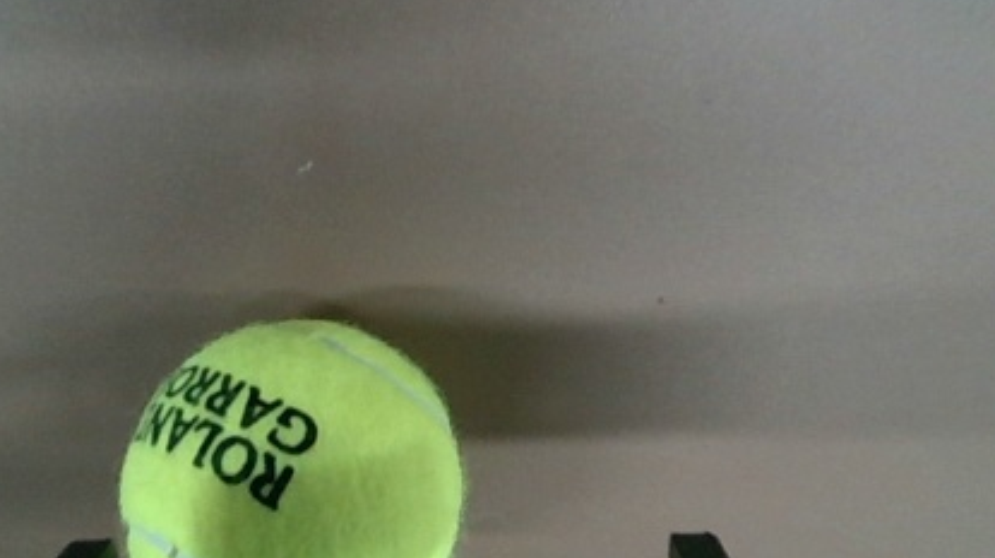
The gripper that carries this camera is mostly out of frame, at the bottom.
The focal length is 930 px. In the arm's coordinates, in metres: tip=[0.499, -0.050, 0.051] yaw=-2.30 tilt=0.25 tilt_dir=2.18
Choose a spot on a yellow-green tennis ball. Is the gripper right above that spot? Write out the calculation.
Yellow-green tennis ball: pixel (294, 467)
Where the gripper would land: (398, 539)
Gap right in the picture ≈ -0.018 m
Gap up in the picture ≈ 0.016 m
Picture right, in the arm's axes = (cos(yaw), sin(yaw)) = (cos(-2.30), sin(-2.30)) = (-0.666, -0.746)
Picture up, in the arm's axes = (-sin(yaw), cos(yaw)) = (0.746, -0.666)
Move = gap right × picture right + gap up × picture up = -0.018 × (-0.666, -0.746) + 0.016 × (0.746, -0.666) = (0.024, 0.003) m
New position = tip + move = (0.499, -0.050) + (0.024, 0.003) = (0.523, -0.047) m
Distance to move = √(0.024² + 0.003²) = 0.024 m
Lined up (within 0.02 m)? 0.024 ≥ 0.02, so no
